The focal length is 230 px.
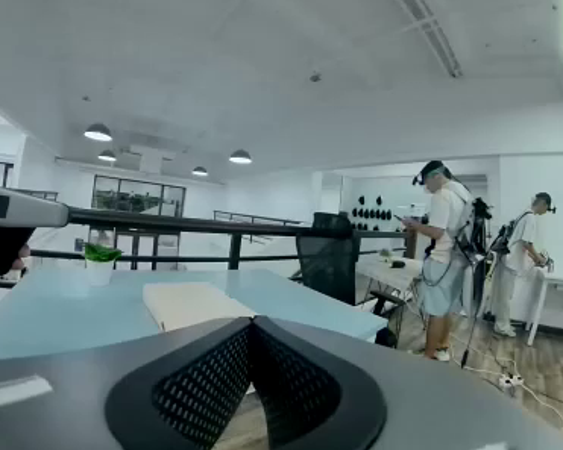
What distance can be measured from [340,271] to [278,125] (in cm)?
446.3

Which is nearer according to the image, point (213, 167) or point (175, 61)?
point (175, 61)

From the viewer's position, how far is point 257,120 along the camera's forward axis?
4.983 meters

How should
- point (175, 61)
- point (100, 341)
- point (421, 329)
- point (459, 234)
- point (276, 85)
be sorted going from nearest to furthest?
point (100, 341), point (459, 234), point (421, 329), point (175, 61), point (276, 85)

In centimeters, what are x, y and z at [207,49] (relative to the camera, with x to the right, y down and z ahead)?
(-109.3, -270.3, 283.8)

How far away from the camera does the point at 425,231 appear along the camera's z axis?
4.923 ft

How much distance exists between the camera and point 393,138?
3.551 metres

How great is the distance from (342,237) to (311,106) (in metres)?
3.786

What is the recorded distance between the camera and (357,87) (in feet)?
12.092

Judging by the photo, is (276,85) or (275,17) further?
(276,85)

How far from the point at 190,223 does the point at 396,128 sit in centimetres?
370.3

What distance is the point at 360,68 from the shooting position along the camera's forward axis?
312.9cm

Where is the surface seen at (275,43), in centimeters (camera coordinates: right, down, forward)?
(-3.2, -264.8, 278.8)

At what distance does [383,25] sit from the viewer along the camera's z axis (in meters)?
2.202

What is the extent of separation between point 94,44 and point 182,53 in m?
1.430

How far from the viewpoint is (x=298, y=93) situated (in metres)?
3.997

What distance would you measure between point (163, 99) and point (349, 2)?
3.828 meters

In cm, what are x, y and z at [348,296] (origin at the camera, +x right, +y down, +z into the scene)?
(47.9, 51.0, 161.1)

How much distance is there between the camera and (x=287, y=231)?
1.619 metres

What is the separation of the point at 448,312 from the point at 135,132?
682.2 cm

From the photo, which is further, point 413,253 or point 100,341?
point 413,253

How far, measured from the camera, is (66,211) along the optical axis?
191 mm

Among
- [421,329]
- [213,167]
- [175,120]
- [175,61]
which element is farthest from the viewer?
[213,167]
